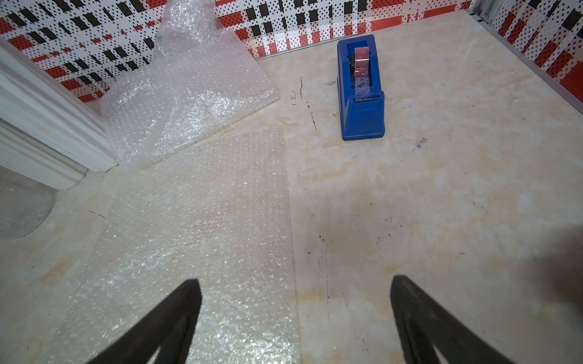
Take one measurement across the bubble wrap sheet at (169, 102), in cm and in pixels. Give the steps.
Physical size ≈ 29.7 cm
Opposite edges: (106, 133), (255, 62)
Size in the image = sqrt((255 - 106)^2 + (133 - 62)^2) = 165 px
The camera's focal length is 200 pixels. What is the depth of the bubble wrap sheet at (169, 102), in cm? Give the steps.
Depth = focal length * physical size / size in the image = 200 * 29.7 / 165 = 36.0 cm
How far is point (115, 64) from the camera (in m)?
0.51
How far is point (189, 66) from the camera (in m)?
0.40
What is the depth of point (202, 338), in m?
0.23
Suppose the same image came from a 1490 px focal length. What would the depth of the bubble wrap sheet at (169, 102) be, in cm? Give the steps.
Depth = focal length * physical size / size in the image = 1490 * 29.7 / 165 = 268.2 cm
